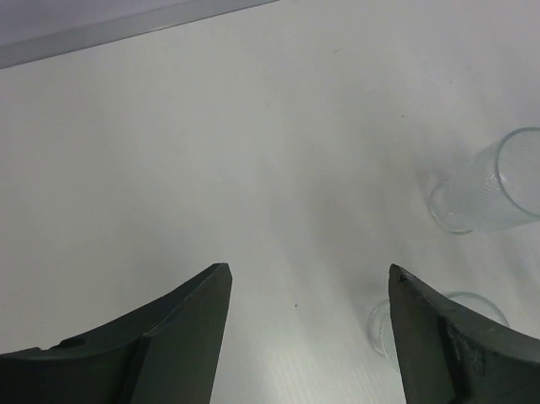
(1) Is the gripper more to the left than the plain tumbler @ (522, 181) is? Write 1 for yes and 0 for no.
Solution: 1
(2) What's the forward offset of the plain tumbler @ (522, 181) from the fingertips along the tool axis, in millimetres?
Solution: 151
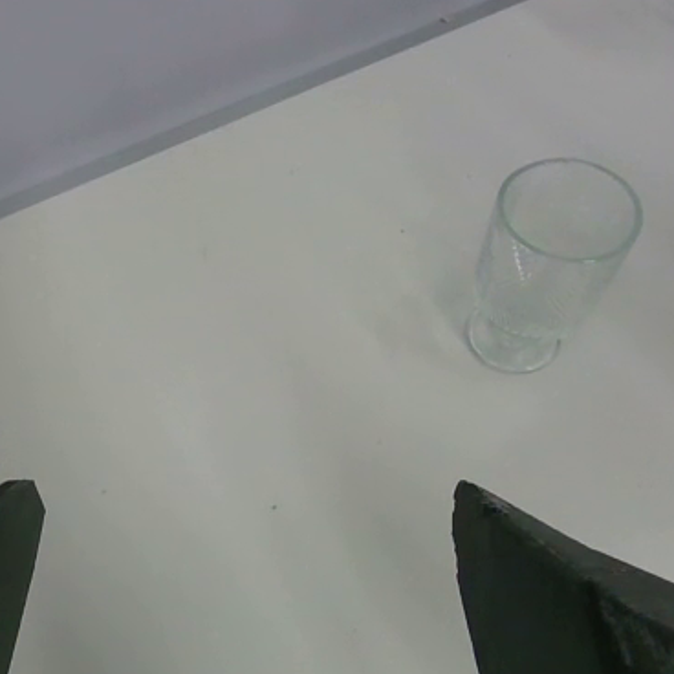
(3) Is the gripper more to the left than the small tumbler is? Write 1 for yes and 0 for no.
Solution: 1
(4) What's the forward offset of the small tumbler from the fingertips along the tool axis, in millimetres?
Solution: 245
